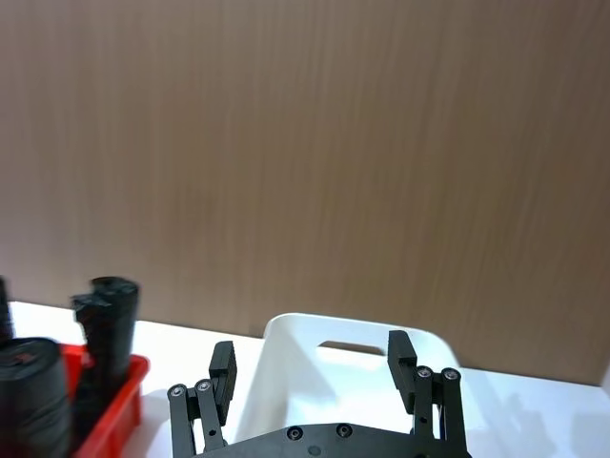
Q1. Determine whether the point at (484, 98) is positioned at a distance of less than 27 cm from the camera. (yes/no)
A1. no

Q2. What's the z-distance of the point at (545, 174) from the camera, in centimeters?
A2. around 44.9 cm

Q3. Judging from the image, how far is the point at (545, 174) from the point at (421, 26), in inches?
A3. around 9.0 in

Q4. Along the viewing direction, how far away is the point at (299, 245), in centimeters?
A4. around 51.1 cm

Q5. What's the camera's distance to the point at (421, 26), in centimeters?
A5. around 41.1 cm

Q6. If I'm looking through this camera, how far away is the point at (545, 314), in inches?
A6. around 20.0 in

